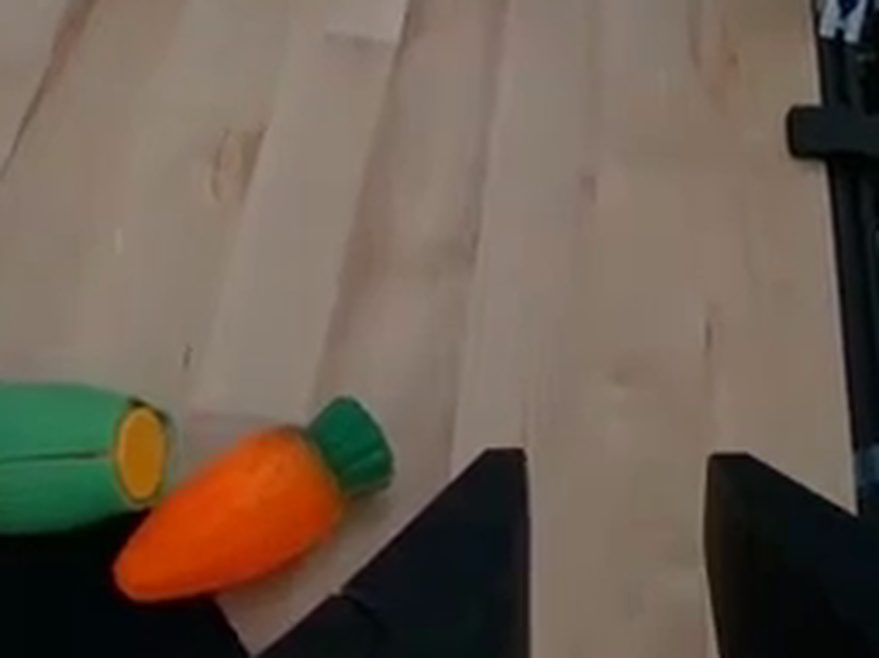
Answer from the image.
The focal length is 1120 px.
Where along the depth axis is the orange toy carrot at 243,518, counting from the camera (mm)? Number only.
339
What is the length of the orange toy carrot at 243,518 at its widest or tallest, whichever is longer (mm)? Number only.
91
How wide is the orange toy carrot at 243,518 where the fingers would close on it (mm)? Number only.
38
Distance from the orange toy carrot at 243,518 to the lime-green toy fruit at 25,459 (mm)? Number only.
64
